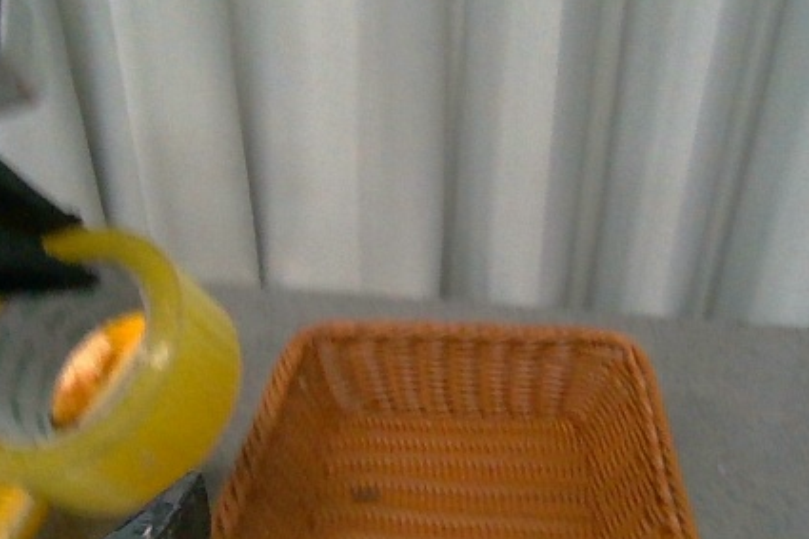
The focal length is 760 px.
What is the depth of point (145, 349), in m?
0.28
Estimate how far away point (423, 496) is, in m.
0.47
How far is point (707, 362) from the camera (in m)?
0.63
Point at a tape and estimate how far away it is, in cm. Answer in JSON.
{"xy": [162, 418], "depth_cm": 27.4}
